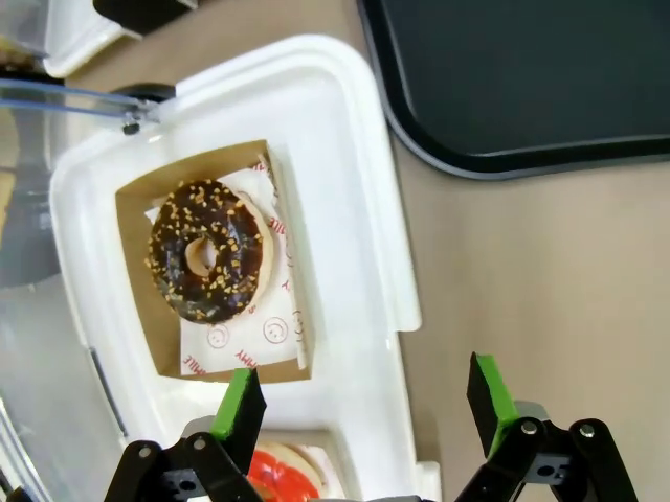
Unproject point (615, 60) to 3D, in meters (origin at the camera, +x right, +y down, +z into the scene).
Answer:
(0.175, -0.123, 0.167)

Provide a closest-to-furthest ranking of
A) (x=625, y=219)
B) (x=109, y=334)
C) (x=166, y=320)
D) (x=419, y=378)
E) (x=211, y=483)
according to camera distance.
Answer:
(x=211, y=483) < (x=625, y=219) < (x=419, y=378) < (x=166, y=320) < (x=109, y=334)

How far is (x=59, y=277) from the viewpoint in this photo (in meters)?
0.312

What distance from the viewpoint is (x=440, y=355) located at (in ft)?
0.761

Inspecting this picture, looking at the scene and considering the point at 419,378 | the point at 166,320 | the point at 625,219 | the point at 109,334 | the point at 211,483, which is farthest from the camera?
the point at 109,334

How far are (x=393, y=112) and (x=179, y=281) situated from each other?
6.60 inches

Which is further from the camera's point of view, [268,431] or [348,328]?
[268,431]

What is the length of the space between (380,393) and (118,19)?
341 millimetres

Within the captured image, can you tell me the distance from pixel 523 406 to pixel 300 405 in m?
0.194

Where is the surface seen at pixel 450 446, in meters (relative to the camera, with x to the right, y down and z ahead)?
(0.083, 0.136, 0.240)

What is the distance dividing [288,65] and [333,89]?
0.102ft

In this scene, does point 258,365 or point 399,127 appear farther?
point 258,365

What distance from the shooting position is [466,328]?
225 millimetres

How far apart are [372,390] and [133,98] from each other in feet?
0.793

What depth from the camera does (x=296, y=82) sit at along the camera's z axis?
8.50 inches

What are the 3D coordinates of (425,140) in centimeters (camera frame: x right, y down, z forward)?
(5.2, -6.7, 20.8)

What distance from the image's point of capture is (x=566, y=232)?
0.648ft

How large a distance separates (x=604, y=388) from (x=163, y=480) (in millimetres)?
262

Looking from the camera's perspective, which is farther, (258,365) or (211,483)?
(258,365)

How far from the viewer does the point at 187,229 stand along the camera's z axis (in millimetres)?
226

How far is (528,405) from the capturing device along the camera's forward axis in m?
0.099

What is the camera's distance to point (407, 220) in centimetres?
22.4

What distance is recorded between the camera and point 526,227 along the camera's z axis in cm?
20.4
